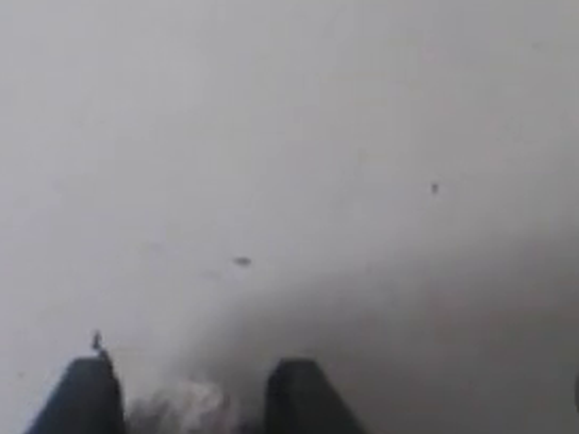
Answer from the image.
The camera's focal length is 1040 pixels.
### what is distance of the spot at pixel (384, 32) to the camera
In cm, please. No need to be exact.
13 cm

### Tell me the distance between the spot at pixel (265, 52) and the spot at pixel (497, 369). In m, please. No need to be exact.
0.05 m

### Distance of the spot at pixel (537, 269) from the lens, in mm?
132 mm

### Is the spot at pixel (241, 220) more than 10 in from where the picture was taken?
Nope

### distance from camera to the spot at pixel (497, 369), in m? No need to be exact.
0.13 m

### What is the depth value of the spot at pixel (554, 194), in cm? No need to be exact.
13 cm

